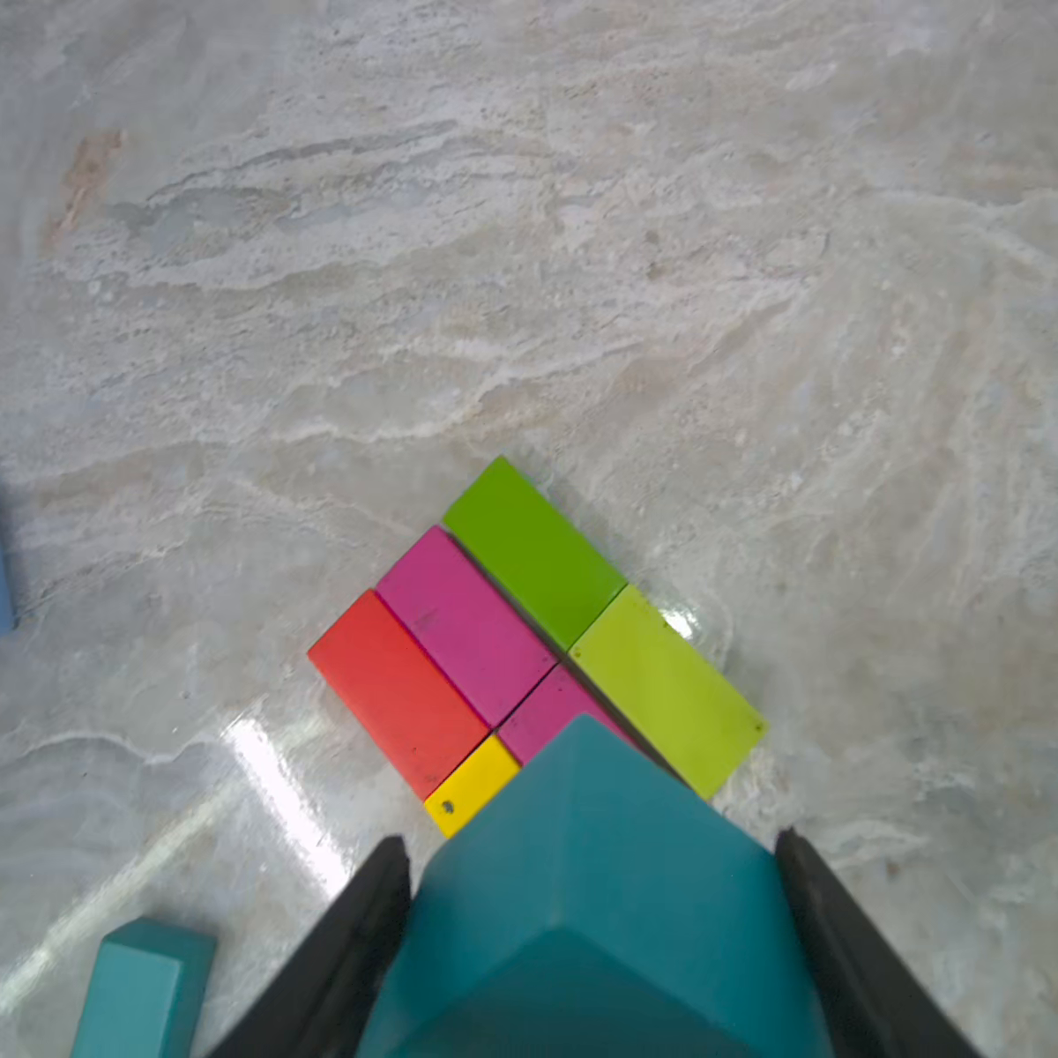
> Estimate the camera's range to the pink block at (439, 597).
approx. 19.7 centimeters
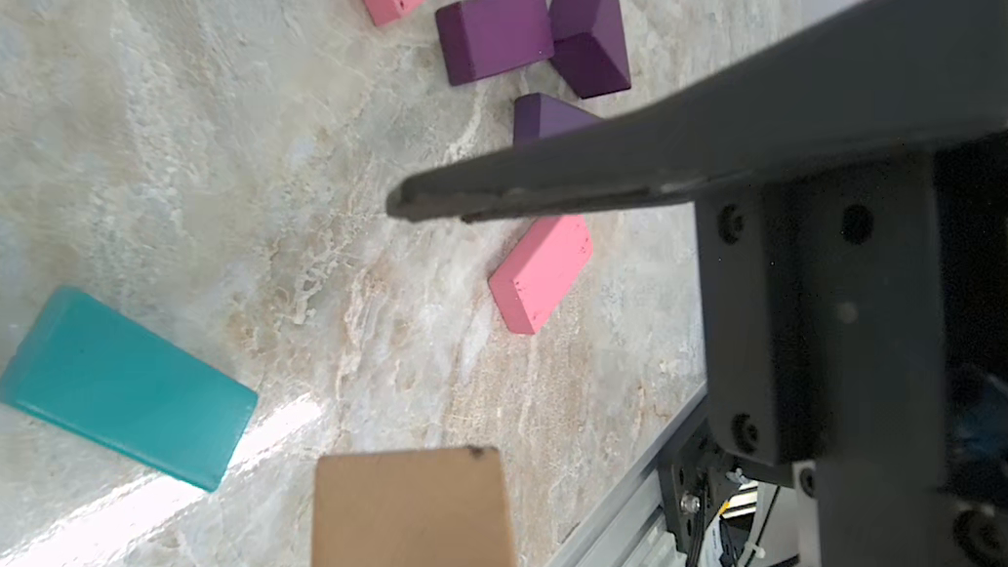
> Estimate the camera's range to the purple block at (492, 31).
approx. 26.6 centimeters
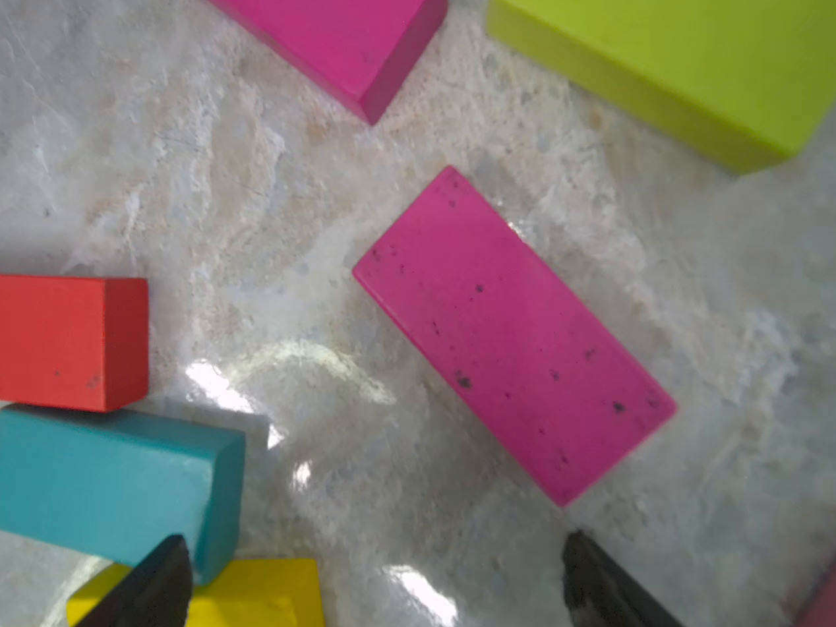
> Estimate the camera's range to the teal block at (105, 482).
approx. 10.5 centimeters
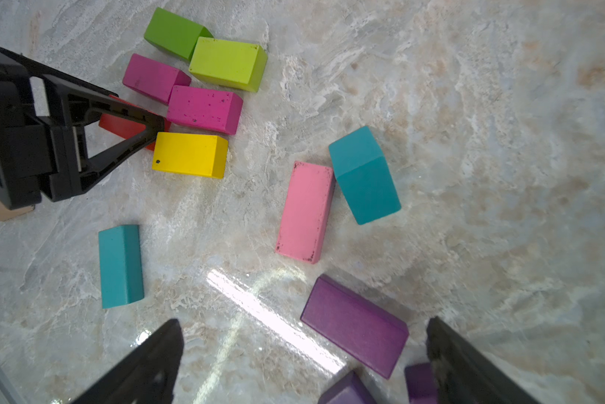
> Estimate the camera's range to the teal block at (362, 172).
approx. 14.7 centimeters
